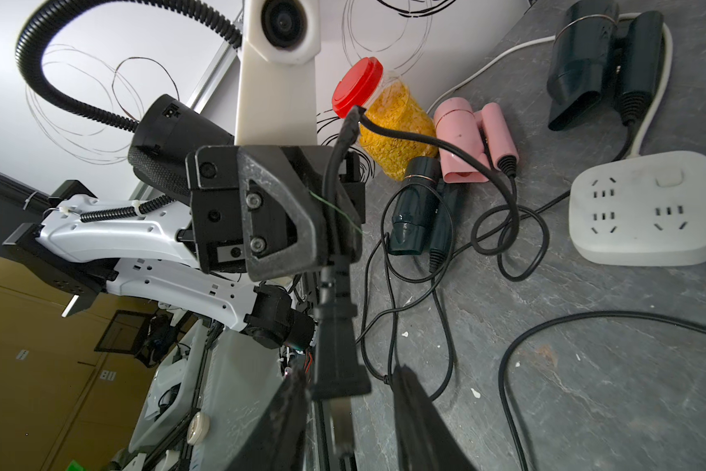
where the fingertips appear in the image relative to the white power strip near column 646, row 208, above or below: Below.
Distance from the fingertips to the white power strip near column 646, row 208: 31.5cm.
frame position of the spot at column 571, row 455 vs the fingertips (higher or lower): Lower.
